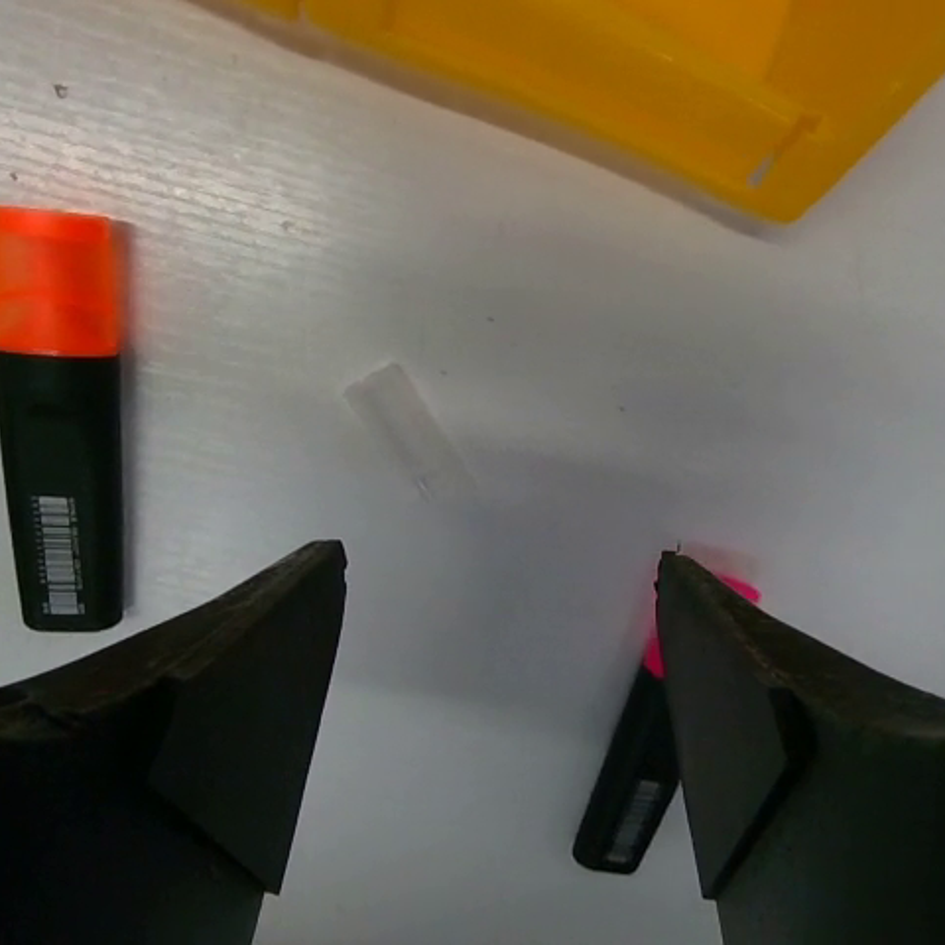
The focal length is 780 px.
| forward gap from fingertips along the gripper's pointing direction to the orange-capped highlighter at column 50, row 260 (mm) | 65 |
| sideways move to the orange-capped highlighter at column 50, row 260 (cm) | left by 10 |
